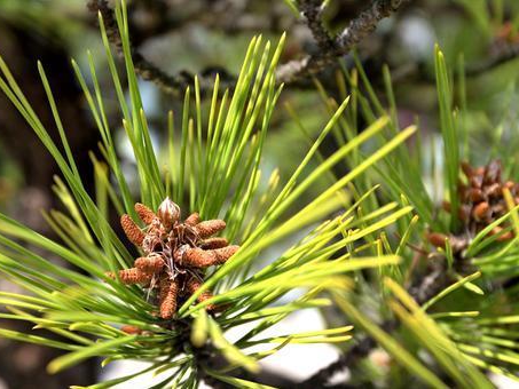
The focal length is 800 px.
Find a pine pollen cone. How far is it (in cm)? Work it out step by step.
Position in the image: (173, 254)
Edge pixels: (170, 199), (172, 317)
Size in pixels = √((172 − 170)² + (317 − 199)²) = 118 px
True size ≈ 3.5 cm
Depth = focal length × true size ÷ size in pixels = 800 × 3.5 ÷ 118 = 23.7 cm
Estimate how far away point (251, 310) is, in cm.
23.8
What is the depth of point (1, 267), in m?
0.219
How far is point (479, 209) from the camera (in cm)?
26.5
